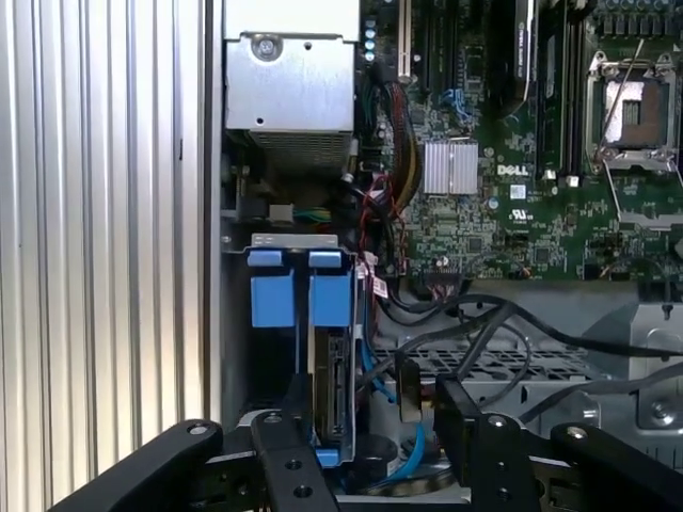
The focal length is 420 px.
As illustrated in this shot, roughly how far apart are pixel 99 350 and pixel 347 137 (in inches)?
11.39

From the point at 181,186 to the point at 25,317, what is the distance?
0.173 meters

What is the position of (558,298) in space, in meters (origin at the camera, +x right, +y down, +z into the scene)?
(0.196, 0.033, 0.378)

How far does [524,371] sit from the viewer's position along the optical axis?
28.5 cm

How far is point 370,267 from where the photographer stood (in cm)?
30.7

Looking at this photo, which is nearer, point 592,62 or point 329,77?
point 329,77

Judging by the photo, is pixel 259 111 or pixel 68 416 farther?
pixel 68 416

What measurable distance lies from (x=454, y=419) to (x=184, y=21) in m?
0.384

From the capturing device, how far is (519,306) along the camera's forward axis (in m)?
0.369

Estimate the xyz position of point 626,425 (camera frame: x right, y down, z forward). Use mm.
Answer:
(196, 112, 286)

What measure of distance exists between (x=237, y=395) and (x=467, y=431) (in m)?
0.178

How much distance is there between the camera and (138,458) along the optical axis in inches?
3.52

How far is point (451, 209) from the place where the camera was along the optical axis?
0.357m

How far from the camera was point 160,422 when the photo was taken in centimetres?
36.3

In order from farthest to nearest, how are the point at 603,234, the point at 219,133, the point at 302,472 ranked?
the point at 603,234 > the point at 219,133 > the point at 302,472

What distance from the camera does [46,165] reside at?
353 millimetres

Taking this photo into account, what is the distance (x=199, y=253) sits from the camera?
14.30 inches
